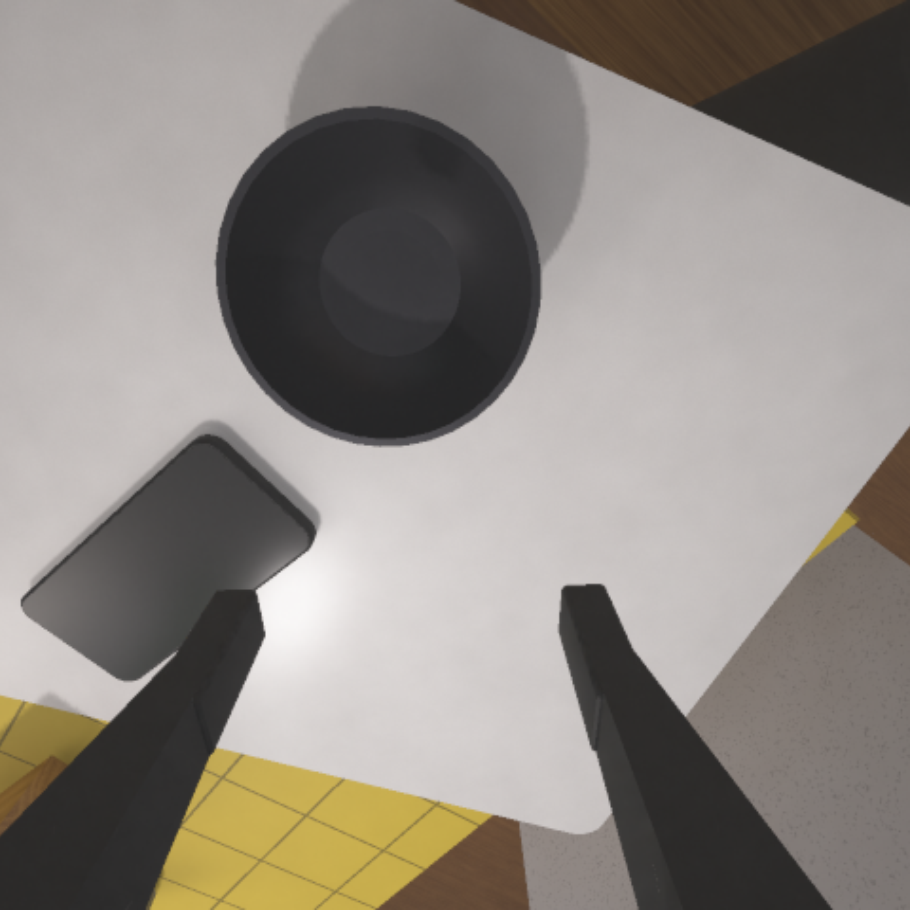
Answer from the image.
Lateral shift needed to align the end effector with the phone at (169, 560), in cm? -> left: 12.1 centimeters
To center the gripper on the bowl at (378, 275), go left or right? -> left
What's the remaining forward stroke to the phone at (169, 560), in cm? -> 10.9 centimeters
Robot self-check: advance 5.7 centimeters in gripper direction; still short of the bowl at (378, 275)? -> yes
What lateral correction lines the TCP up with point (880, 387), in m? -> right: 0.188 meters
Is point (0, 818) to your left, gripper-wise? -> yes
